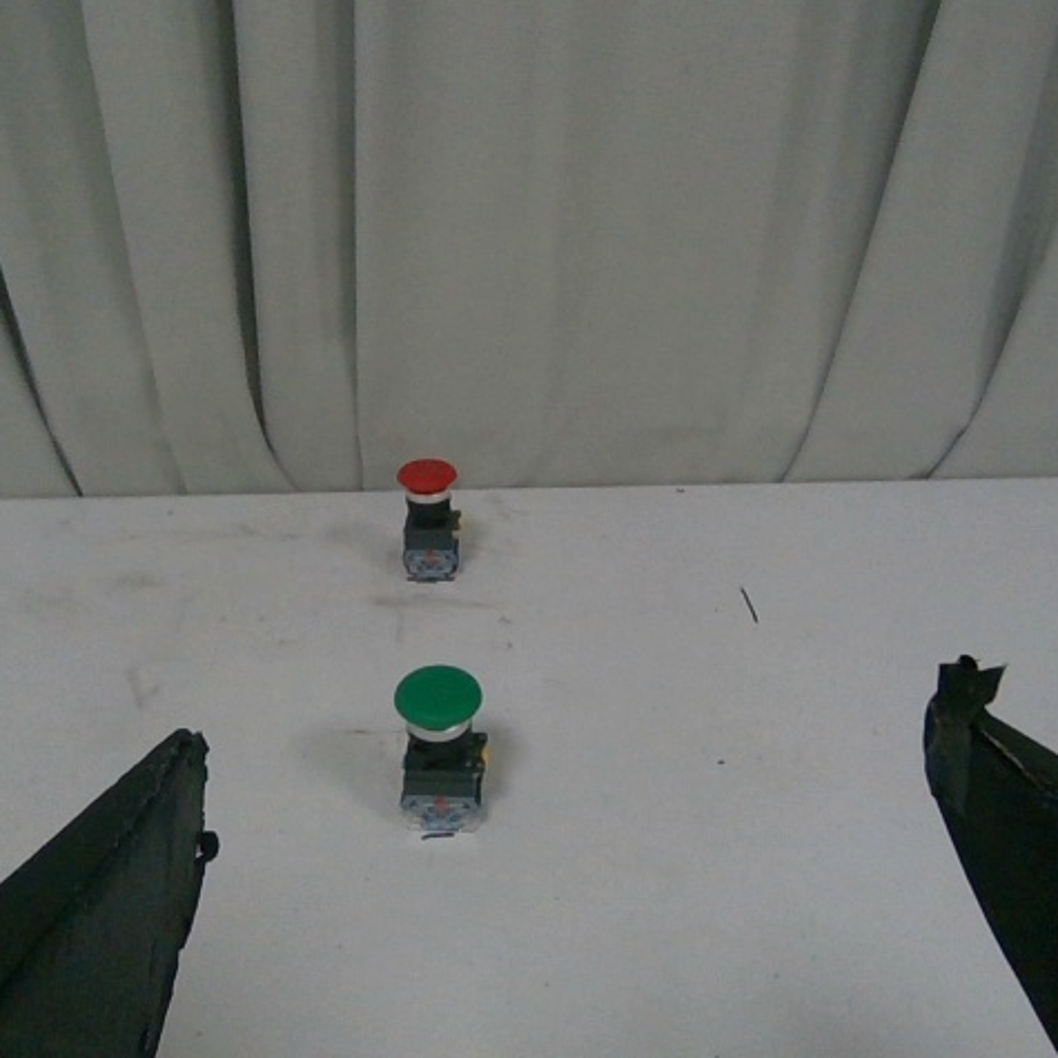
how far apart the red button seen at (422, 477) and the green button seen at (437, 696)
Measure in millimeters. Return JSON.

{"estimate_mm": 214}

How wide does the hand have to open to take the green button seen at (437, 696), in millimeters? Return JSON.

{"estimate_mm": 37}

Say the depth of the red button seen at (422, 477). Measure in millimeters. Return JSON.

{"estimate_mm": 571}

